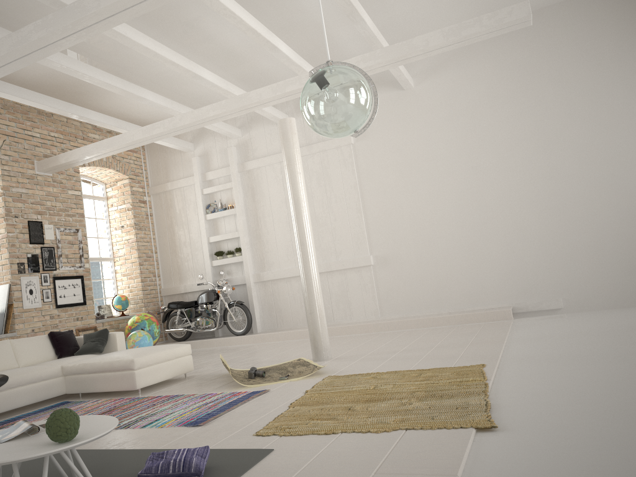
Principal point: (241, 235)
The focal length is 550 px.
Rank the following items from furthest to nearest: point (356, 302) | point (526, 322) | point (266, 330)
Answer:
point (266, 330) → point (356, 302) → point (526, 322)

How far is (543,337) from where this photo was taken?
20.9 feet

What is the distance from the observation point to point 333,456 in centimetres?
300

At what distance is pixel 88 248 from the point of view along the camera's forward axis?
11.2 m

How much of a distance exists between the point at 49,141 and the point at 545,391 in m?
8.61

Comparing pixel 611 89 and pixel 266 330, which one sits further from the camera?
pixel 266 330

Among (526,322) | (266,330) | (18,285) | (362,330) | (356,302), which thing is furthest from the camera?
(266,330)

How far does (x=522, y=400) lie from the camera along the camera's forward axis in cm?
372

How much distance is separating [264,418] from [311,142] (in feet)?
23.6

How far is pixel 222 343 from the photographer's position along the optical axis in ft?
34.9

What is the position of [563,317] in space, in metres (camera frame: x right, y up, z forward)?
(4.64, -1.18, 7.98)

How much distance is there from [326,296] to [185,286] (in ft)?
10.1

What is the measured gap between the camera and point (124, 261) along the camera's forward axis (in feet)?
38.2

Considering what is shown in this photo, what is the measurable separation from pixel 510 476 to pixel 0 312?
7766 mm

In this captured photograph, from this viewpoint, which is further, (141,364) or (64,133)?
(64,133)

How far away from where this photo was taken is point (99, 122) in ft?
30.2

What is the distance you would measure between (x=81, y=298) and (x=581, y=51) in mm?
9098

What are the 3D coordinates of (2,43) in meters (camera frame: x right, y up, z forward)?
(-2.28, 1.83, 5.27)

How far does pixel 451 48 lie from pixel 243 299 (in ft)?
20.3

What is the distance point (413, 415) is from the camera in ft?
11.9

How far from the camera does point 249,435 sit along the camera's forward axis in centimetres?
371

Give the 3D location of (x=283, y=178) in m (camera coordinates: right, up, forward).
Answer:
(0.81, 1.11, 10.77)

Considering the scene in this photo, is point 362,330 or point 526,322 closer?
point 526,322
